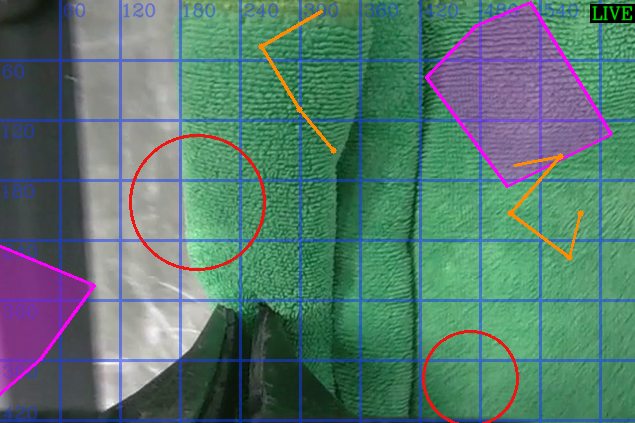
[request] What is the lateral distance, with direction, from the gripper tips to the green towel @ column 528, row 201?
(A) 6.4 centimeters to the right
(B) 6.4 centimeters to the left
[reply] A
